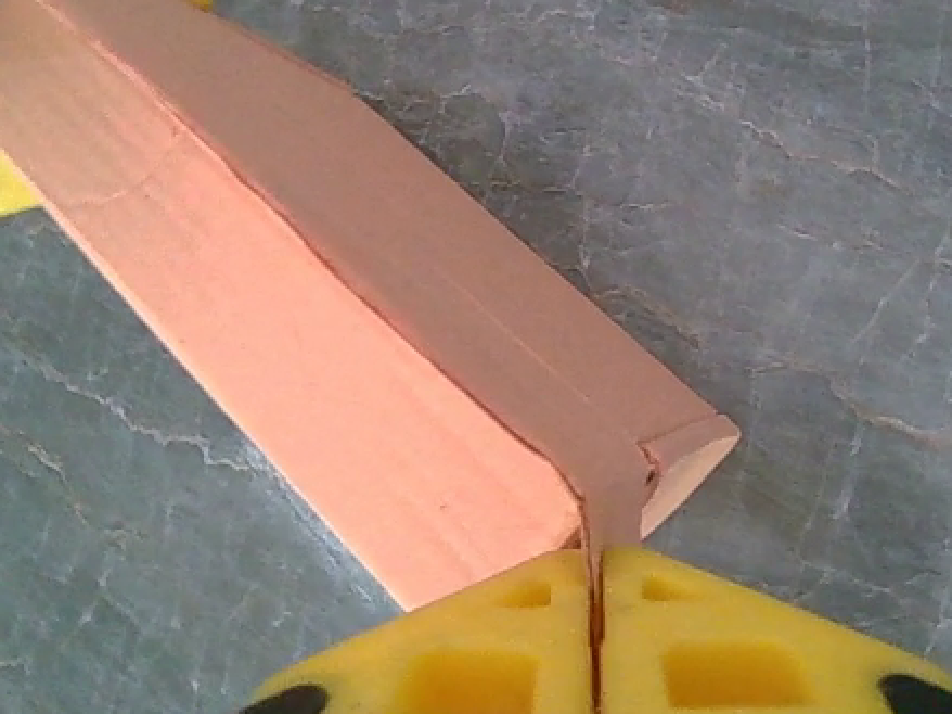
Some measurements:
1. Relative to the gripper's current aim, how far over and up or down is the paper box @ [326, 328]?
left 3.9 cm; up 1.1 cm
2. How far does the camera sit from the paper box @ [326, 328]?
~12.2 cm
